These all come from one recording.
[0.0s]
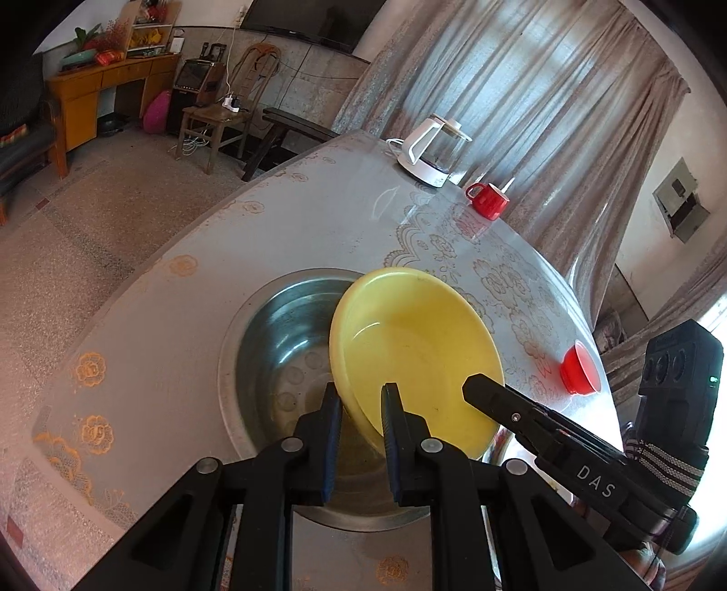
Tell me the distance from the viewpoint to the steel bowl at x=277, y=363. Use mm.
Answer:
Its depth is about 188 millimeters.
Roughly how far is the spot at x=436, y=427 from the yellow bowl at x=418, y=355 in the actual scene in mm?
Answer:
It's about 48 millimeters.
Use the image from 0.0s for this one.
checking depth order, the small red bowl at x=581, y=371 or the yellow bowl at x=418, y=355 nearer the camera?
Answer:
The yellow bowl is nearer.
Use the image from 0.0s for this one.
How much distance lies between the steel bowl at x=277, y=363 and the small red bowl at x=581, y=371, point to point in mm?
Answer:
Looks like 471 millimeters.
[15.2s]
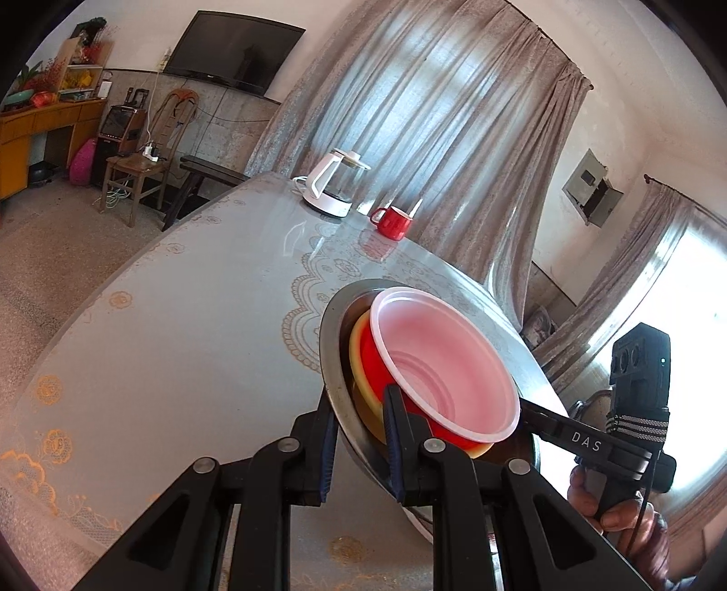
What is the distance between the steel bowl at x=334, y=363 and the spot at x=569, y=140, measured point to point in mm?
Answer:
My estimate is 2872 millimeters.
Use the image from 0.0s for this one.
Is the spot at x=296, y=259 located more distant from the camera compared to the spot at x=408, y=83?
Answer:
Nope
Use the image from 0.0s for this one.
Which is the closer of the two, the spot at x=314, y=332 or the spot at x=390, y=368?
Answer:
The spot at x=390, y=368 is the nearer one.
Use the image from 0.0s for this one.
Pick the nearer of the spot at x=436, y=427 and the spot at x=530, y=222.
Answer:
The spot at x=436, y=427.
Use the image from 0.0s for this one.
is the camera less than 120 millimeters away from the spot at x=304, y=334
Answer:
Nope
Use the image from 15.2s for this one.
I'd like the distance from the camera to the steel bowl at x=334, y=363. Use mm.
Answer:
121 millimeters or so.
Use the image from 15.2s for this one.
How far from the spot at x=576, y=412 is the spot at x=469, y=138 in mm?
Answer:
It comes to 2148 millimeters.
